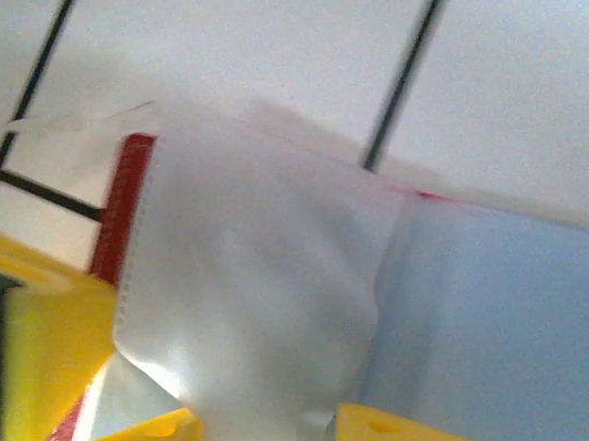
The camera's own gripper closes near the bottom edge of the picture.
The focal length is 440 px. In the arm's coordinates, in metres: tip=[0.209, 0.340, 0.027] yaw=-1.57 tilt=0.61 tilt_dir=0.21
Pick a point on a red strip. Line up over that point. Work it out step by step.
Red strip: at (132, 199)
Spot straight below the gripper: (275, 423)
Gap right in the image ≈ -0.039 m
Gap up in the image ≈ 0.057 m
Image right, in the arm's axes = (cos(yaw), sin(yaw)) = (cos(-1.57), sin(-1.57)) = (0.001, -1.000)
Image up, in the arm's axes = (-sin(yaw), cos(yaw)) = (1.000, 0.001)
Move = gap right · image right + gap up · image up = -0.039 · (0.001, -1.000) + 0.057 · (1.000, 0.001) = (0.057, 0.039) m
New position = tip + move = (0.209, 0.340) + (0.057, 0.039) = (0.266, 0.379) m
Length of the move = √(0.057² + 0.039²) = 0.069 m
Lined up before the move (within 0.02 m)? 0.069 ≥ 0.02, so no
